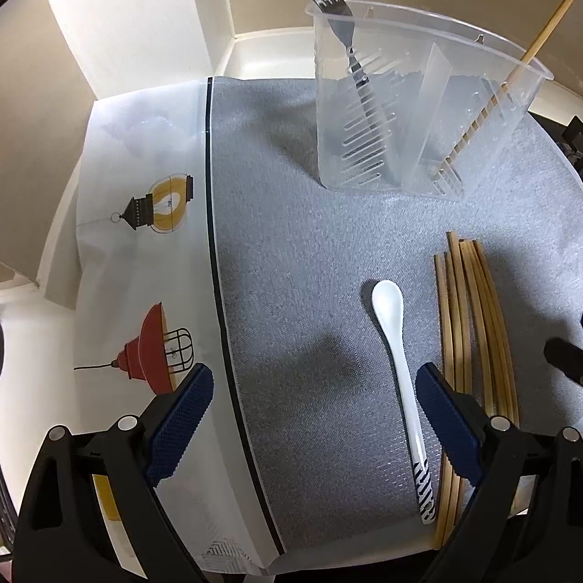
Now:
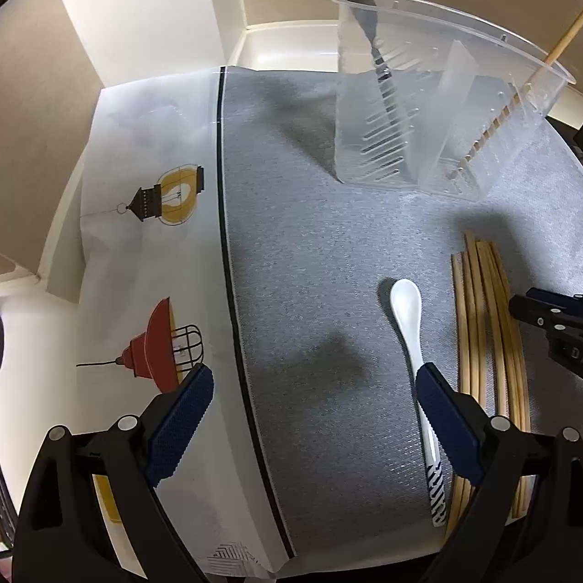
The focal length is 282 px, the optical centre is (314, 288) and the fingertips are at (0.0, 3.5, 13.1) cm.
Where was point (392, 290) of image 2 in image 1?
[373, 291]
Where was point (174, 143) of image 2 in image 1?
[165, 153]
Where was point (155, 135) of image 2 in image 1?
[146, 145]
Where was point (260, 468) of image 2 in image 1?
[249, 466]
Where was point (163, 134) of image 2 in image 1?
[154, 144]
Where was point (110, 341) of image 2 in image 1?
[106, 345]
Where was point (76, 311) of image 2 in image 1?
[73, 317]
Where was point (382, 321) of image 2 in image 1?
[365, 322]
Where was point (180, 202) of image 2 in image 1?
[171, 211]
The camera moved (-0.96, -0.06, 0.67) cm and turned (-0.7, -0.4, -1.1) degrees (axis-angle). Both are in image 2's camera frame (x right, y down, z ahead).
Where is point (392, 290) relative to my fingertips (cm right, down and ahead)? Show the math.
Same point in image 1: (373, 291)
Lens distortion: small
Corrected for the turn = (373, 291) rotated by (0.7, 0.4, 1.1) degrees = (375, 289)
Parallax in x = 375 - 392 = -17 px
Pixels from centre = 375 - 314 = 61 px
Depth = (focal length * move right - pixels from centre * move ahead) / parallax = (282 * (-0.96) - 61 * 0.67) / (-17) = (-270.72 - 40.87) / (-17) = -311.59 / (-17) = 18.3 cm
Right of the camera = (x - centre x) * depth / focal length = (392 - 314) * 18.3 / 282 = 5.1 cm
Down from the camera = (y - centre y) * depth / focal length = (290 - 288) * 18.3 / 282 = 0.1 cm
Offset = (right, down, depth) - fingertips = (5.1, 0.1, 18.3) - (0.0, 3.5, 13.1) = (5.1, -3.4, 5.2) cm
Would the fingertips close on that exact spot? no
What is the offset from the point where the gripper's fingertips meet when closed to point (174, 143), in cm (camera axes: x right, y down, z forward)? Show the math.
Same point in image 1: (165, 153)
Lens distortion: too large to triangulate
Estimated depth ≈ 22.5 cm
Right of the camera ≈ -13.8 cm
Down from the camera ≈ -14.2 cm
Offset = (right, down, depth) - fingertips = (-13.8, -14.2, 22.5) - (0.0, 3.5, 13.1) = (-13.8, -17.7, 9.4) cm
Would the fingertips close on that exact spot? no
